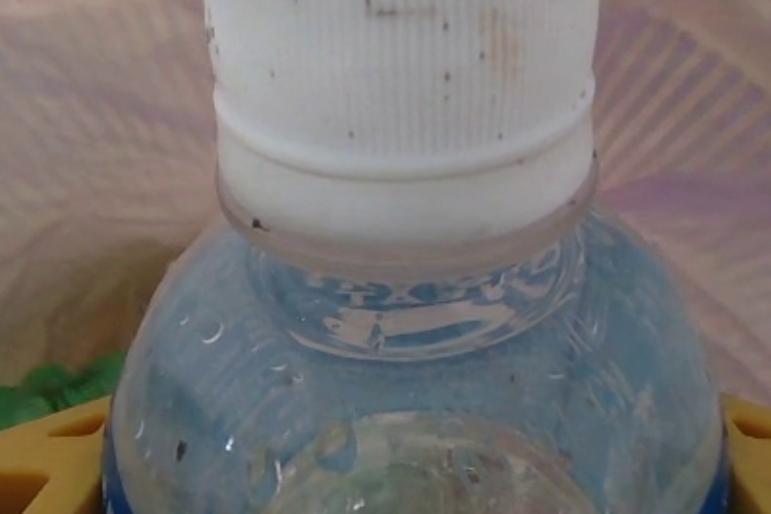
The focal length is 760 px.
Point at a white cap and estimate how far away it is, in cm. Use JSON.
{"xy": [400, 18], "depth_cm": 5.4}
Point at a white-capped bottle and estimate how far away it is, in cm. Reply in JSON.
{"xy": [416, 395], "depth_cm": 6.5}
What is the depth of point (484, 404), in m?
0.065
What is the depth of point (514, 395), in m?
0.066
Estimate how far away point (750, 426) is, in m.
0.081
